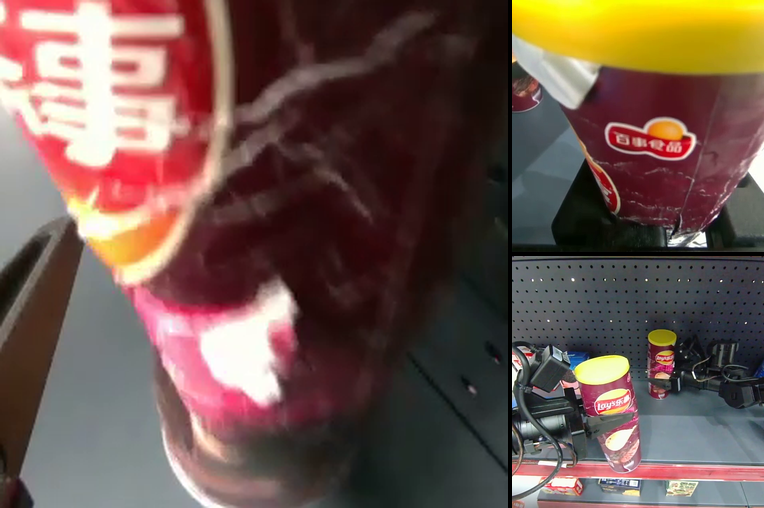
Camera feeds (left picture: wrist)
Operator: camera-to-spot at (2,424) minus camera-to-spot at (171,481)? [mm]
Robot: -88 millimetres
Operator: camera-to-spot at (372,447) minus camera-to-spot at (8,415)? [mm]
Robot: 94 millimetres
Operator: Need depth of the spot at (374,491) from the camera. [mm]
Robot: 171 millimetres
